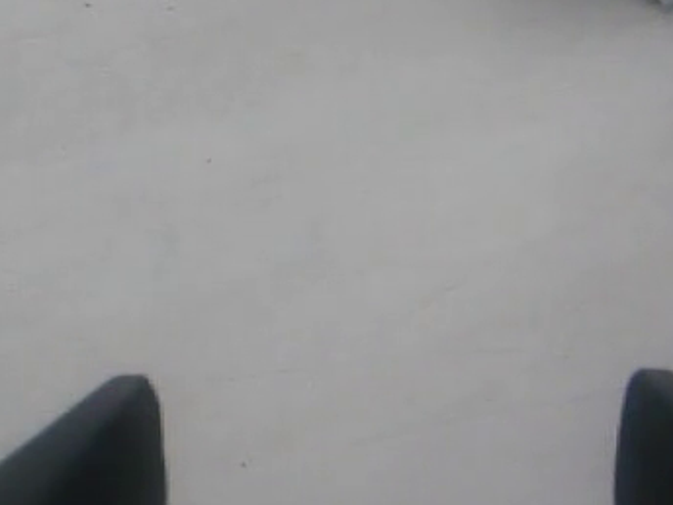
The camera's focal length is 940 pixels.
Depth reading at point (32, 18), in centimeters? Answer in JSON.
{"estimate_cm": 47}
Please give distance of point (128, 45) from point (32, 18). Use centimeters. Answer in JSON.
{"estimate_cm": 5}
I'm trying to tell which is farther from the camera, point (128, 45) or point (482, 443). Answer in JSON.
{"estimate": "point (128, 45)"}
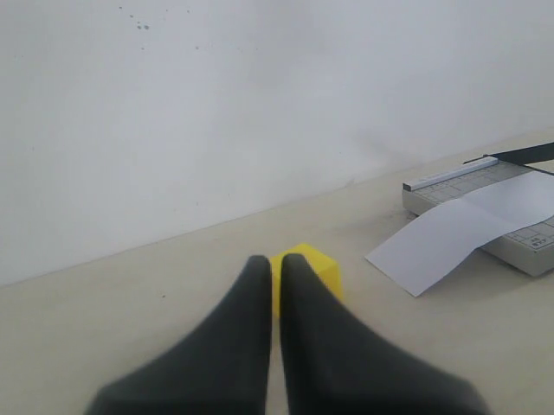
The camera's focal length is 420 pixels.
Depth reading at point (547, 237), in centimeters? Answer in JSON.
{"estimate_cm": 46}
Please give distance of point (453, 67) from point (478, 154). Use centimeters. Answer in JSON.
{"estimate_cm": 18}
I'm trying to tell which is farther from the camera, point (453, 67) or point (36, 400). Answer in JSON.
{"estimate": "point (453, 67)"}
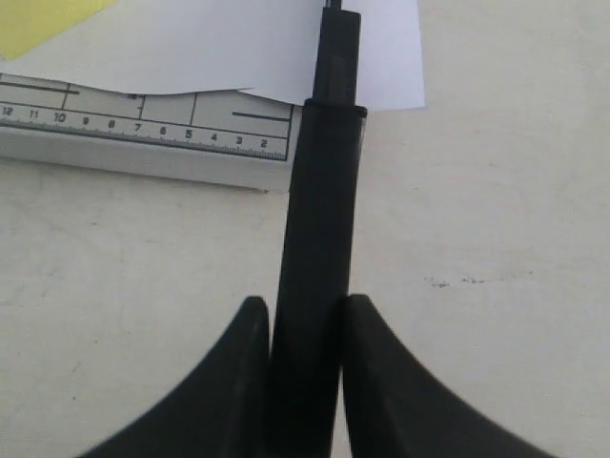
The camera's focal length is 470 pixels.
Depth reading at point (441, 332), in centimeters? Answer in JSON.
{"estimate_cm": 21}
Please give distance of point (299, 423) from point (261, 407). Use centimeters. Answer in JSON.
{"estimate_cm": 3}
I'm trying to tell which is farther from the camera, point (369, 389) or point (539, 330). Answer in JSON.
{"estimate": "point (539, 330)"}
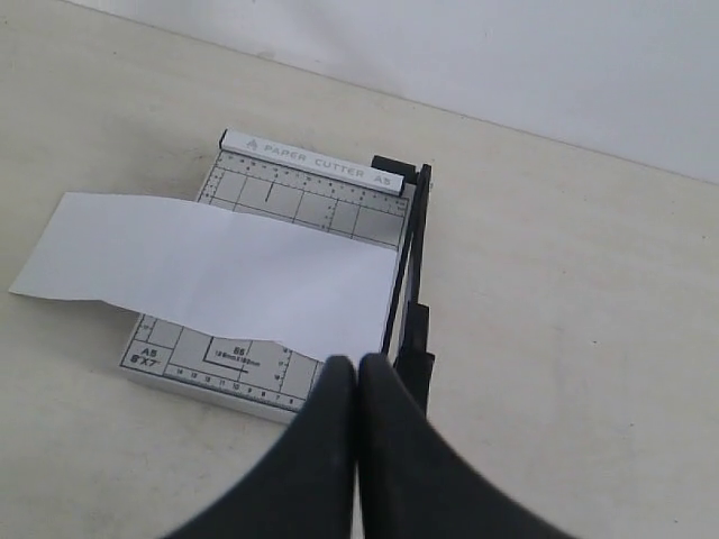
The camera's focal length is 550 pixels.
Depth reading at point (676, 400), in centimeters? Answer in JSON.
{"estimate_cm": 47}
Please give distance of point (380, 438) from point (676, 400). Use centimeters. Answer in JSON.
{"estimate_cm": 48}
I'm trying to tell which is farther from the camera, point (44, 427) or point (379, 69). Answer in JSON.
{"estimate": "point (379, 69)"}
